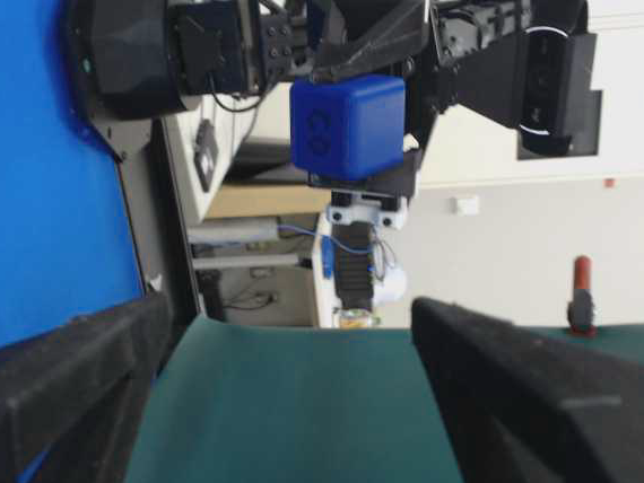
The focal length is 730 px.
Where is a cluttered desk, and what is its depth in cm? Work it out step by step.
Position in the image: (250, 202)
Edge pixels: (266, 184), (267, 216)
Size in the image = sqrt((267 - 266)^2 + (216 - 184)^2) = 32 px
Actual size: about 11.0 cm
Distance = focal length * actual size / size in the image = 730 * 11.0 / 32 = 250.9 cm
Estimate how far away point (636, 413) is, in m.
0.09
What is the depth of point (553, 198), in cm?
271.9
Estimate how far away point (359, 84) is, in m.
0.31
